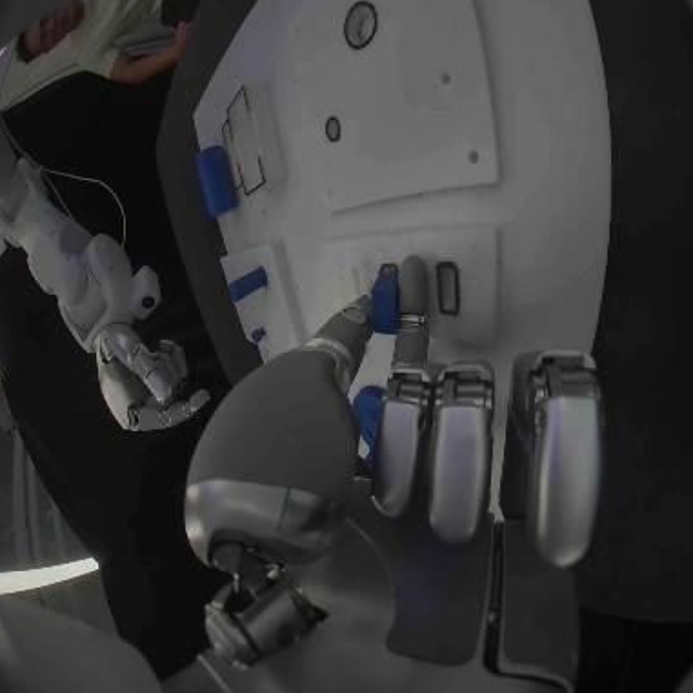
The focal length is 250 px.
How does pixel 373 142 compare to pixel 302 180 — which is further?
pixel 302 180

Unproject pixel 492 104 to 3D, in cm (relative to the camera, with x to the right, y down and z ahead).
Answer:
(5.7, -7.8, 7.0)

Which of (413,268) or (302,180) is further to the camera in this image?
(302,180)

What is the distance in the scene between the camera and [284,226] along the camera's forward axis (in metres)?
0.20

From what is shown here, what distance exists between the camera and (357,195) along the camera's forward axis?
13.4 cm

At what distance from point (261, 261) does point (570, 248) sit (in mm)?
239

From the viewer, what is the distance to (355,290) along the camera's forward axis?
0.17m

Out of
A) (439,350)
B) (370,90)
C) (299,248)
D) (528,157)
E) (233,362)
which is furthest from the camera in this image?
(233,362)

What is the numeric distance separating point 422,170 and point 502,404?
0.379 feet

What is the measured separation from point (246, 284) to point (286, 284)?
3.8 centimetres

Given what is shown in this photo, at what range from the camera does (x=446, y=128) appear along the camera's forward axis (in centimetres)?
8.6

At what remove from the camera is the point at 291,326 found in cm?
23.8

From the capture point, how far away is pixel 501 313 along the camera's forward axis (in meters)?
0.11

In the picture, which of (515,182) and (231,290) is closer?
(515,182)

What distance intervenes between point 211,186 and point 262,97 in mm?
102

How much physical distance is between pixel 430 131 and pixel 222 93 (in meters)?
0.23

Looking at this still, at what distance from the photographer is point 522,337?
10.7 cm

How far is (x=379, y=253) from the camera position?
140 mm

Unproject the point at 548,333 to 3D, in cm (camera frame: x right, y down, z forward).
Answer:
(9.9, -0.5, 9.7)

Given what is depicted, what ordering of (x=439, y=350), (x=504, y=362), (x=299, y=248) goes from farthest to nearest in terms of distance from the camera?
(x=299, y=248), (x=439, y=350), (x=504, y=362)

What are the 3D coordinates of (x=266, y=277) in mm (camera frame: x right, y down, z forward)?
(-78, -53, 232)

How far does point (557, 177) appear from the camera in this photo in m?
0.07

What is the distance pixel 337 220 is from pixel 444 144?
0.09 meters
